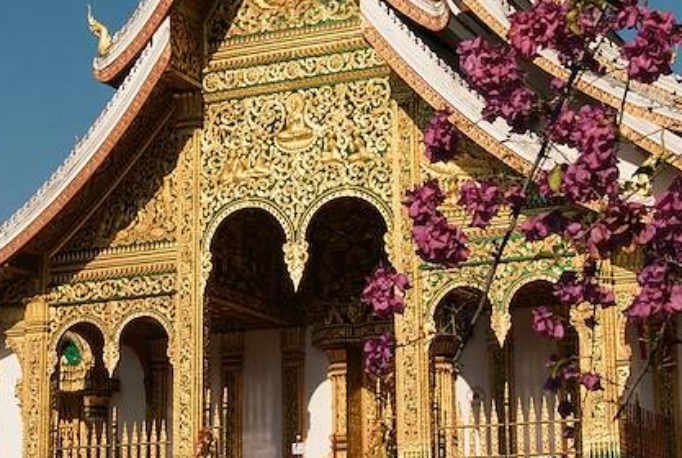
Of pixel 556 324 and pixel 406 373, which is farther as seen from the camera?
pixel 406 373

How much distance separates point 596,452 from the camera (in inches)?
476

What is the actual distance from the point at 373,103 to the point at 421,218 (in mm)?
8972

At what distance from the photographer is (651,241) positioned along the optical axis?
4.19 m

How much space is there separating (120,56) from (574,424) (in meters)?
5.32

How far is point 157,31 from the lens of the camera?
14.1 m

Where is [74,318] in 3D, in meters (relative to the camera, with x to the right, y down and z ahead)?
(-2.37, 0.79, 14.44)

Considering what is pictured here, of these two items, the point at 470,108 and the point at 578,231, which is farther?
the point at 470,108

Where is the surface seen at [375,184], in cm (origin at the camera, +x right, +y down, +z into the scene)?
(28, -37, 1351)

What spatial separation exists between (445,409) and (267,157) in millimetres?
2647

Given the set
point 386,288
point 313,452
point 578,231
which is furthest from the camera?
point 313,452

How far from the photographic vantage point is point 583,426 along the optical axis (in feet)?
39.9

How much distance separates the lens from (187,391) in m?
13.8

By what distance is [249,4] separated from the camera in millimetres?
14584

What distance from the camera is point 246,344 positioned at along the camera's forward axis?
16.1m

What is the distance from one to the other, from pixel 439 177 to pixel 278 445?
156 inches

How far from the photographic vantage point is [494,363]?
1476 centimetres

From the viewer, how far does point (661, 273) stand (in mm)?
4222

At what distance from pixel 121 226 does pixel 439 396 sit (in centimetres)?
321

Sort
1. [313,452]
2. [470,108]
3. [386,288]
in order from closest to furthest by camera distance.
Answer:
[386,288], [470,108], [313,452]

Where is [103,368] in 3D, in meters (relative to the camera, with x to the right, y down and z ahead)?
(-2.31, 1.36, 15.79)

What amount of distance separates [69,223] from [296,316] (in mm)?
2634
